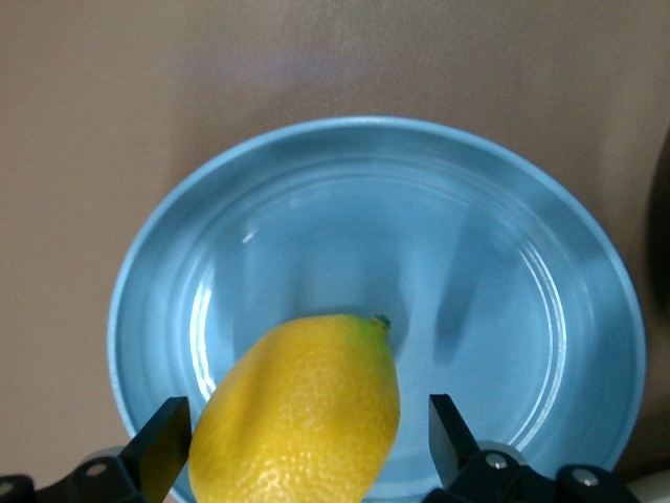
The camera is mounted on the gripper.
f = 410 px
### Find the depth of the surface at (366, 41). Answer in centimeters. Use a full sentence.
Along the camera's viewing axis, the surface at (366, 41) is 14.1 centimeters out.

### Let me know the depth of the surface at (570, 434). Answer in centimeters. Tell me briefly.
The depth at the surface at (570, 434) is 15.9 centimeters.

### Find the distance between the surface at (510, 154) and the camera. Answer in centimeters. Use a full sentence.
The photo places the surface at (510, 154) at a depth of 12.1 centimeters.

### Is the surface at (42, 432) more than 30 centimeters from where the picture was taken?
no

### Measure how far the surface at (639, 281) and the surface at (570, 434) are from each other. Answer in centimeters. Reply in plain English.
Straight-line distance, the surface at (639, 281) to the surface at (570, 434): 6.6 centimeters.

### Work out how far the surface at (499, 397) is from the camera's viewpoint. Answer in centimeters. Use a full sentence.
Along the camera's viewing axis, the surface at (499, 397) is 16.7 centimeters out.

